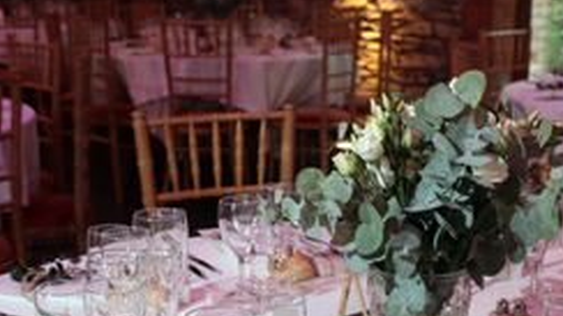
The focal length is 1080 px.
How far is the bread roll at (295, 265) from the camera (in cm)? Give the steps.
Edge pixels: (272, 268), (319, 268)
True size: about 9.0 cm
Size in pixels = 319 - 272 = 47 px
Distance = focal length * true size / size in pixels = 1080 * 9.0 / 47 = 206.8 cm
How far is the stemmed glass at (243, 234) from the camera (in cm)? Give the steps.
Edge pixels: (241, 193), (242, 286)
True size: about 17.5 cm
Size in pixels = sqrt((242 - 241)^2 + (286 - 193)^2) = 93 px
Distance = focal length * true size / size in pixels = 1080 * 17.5 / 93 = 203.2 cm
